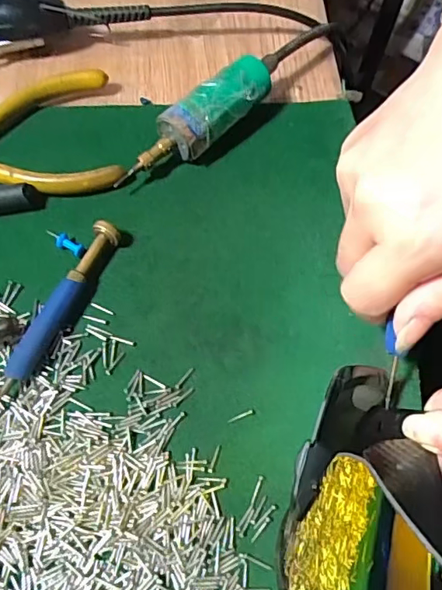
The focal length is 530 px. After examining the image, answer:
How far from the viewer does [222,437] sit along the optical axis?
23.0 cm

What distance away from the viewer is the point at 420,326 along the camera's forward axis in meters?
0.196

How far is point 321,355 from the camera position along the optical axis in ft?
0.820

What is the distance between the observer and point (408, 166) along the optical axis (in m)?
0.178

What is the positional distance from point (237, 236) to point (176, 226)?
0.106ft

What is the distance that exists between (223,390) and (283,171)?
0.130m

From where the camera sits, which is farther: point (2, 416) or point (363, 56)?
point (363, 56)

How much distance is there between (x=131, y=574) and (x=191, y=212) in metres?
0.174

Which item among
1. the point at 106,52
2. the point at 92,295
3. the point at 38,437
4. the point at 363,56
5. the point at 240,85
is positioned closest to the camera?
the point at 38,437

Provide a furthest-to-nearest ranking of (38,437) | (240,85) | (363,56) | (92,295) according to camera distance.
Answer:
1. (363,56)
2. (240,85)
3. (92,295)
4. (38,437)

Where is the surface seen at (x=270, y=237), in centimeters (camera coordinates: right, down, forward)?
(2.6, -3.0, 27.8)

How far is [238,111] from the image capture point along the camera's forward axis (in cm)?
28.8

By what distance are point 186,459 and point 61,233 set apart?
12.9 cm

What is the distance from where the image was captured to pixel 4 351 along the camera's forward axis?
0.242m

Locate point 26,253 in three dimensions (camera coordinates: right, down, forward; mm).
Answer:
(-99, -21, 268)

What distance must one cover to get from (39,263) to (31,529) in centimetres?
12.6

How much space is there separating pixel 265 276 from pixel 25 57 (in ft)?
0.678

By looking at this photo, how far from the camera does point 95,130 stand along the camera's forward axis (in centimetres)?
30.4

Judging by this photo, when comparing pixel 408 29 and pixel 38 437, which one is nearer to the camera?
pixel 38 437

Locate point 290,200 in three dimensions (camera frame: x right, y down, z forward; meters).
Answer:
(0.038, -0.051, 0.289)

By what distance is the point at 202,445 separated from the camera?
22.8cm

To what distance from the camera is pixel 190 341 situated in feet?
0.820
